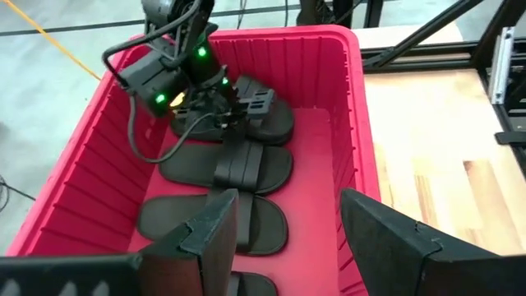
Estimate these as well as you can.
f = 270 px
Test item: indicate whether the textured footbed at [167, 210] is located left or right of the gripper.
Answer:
Left.
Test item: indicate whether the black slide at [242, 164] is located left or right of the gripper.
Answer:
Left.
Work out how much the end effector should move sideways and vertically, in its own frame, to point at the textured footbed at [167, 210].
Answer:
Left: 19.5 centimeters, down: 21.8 centimeters.
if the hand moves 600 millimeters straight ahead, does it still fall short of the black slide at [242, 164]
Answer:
Nope.
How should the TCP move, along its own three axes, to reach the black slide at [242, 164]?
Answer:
Left: 5.5 centimeters, down: 14.0 centimeters, forward: 36.4 centimeters.
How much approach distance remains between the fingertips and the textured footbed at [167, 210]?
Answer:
Around 33.2 centimeters.
